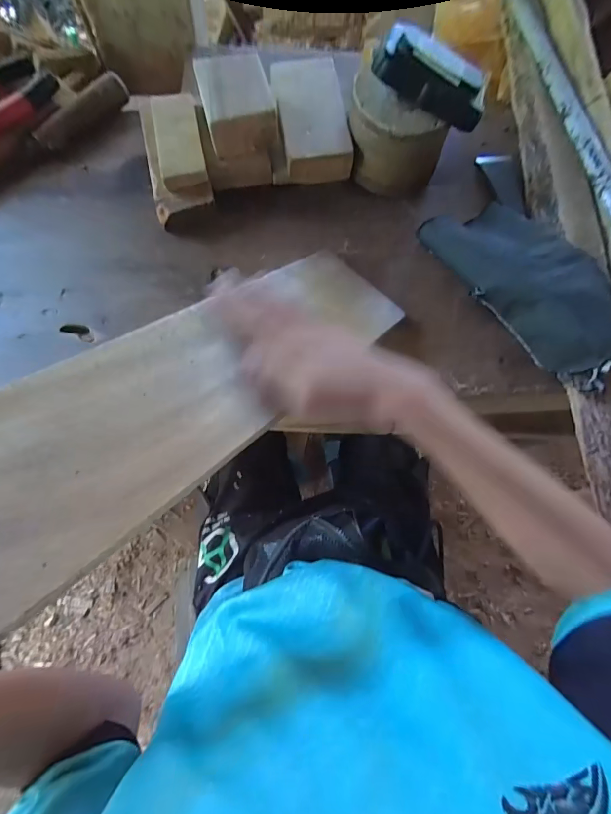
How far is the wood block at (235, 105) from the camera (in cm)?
37.0
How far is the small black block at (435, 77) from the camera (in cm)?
34.8
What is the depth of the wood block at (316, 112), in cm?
40.6
